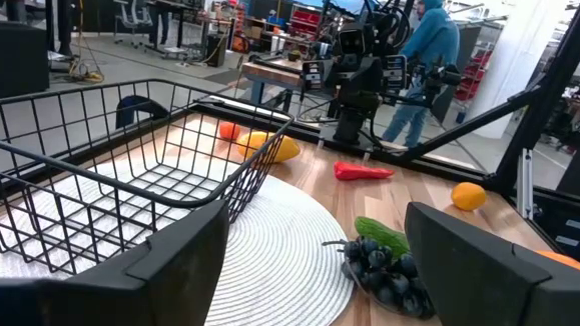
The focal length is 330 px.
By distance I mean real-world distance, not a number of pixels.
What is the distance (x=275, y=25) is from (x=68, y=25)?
247.9 cm

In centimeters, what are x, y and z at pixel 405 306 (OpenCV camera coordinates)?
(11.3, 14.1, 31.6)

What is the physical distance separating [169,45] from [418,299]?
5044 millimetres

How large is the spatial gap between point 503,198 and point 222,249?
0.756 m

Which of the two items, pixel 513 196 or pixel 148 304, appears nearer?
pixel 148 304

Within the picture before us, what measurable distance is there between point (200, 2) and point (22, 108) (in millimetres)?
2961

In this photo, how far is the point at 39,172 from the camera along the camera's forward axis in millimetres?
395

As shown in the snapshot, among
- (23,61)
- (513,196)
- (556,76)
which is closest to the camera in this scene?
(556,76)

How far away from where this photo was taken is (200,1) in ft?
14.768

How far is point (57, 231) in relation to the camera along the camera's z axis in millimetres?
323

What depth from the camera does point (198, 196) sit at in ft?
1.424

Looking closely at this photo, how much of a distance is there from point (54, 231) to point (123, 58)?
456.1 centimetres

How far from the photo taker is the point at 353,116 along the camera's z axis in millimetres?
722

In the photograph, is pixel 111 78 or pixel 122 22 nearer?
pixel 111 78

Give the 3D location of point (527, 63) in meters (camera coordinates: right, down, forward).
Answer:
(3.074, -1.290, 4.098)

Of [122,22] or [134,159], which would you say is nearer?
[134,159]

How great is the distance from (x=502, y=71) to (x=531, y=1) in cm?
86.6

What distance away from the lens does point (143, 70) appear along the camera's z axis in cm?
396.5

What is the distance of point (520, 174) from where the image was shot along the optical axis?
2.111 ft

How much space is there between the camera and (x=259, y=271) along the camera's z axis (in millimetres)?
332

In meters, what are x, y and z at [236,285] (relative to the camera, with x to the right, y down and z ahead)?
(-0.050, 0.117, 0.309)

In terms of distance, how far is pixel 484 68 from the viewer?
14.420 feet

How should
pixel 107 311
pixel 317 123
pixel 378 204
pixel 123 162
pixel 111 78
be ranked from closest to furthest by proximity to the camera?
pixel 107 311
pixel 123 162
pixel 378 204
pixel 317 123
pixel 111 78
